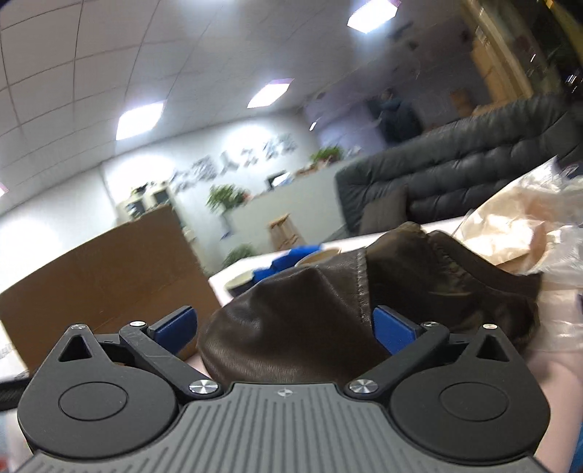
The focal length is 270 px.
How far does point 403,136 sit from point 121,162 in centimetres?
429.4

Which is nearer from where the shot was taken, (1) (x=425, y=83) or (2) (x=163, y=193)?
(2) (x=163, y=193)

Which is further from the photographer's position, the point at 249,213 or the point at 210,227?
the point at 210,227

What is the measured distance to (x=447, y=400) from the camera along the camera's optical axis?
46 mm

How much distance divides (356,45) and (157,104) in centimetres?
332.1

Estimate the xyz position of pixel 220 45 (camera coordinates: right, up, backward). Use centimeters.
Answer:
(-69.8, 219.9, -239.2)

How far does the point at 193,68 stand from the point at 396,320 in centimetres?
342.8

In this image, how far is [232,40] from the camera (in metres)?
2.387

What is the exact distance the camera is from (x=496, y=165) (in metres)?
1.208

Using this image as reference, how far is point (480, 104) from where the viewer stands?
12.694 feet

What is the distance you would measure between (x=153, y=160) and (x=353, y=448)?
15.685 ft

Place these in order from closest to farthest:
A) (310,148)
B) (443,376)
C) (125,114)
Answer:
(443,376) < (125,114) < (310,148)

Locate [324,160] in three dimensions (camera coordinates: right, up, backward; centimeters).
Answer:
(69.3, 139.9, -441.4)

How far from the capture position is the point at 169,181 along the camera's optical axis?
4.139 metres

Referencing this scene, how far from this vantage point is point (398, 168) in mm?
1759

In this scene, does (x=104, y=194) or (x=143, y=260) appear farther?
(x=104, y=194)

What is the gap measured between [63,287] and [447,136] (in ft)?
6.362

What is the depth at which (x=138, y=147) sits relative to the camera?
389.3cm

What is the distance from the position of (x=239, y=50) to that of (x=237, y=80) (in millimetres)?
794

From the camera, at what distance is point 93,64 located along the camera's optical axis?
1572 mm

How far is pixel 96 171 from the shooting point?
3.460m

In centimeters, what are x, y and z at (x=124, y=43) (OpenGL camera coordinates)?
(-138.1, 173.2, -157.6)

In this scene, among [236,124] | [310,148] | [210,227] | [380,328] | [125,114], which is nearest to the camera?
[380,328]
